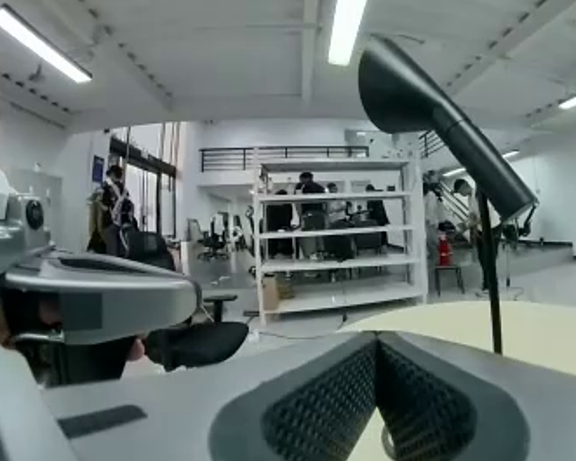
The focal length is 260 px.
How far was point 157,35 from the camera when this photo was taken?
2.249 meters

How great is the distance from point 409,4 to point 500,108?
292.5cm

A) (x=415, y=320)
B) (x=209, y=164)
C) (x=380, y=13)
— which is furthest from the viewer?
(x=209, y=164)

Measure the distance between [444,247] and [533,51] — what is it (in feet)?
9.197

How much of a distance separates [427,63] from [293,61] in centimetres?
157.2

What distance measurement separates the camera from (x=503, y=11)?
4.270 feet

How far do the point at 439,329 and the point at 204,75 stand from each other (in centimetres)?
357.6

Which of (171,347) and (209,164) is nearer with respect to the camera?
(171,347)

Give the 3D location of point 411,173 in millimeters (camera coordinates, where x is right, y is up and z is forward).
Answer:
(1599, 754, 3161)

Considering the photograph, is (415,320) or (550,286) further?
(550,286)

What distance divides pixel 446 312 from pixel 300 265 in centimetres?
227.1

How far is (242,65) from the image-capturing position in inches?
111.38

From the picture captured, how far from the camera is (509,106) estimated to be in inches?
116.55

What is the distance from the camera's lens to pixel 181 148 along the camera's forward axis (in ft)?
27.157

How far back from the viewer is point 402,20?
70.32 inches

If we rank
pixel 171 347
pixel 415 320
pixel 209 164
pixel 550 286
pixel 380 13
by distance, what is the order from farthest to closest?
pixel 209 164, pixel 550 286, pixel 380 13, pixel 171 347, pixel 415 320

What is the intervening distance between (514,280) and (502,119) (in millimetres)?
2806

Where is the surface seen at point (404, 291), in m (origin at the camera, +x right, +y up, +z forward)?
(1.481, -0.840, 3.223)

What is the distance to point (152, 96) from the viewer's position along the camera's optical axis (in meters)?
3.219

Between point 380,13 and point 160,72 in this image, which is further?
point 160,72

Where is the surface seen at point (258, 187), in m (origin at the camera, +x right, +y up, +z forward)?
(-0.358, 0.506, 3.204)

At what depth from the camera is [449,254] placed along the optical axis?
3269mm

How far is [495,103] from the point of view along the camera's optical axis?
296.5 cm
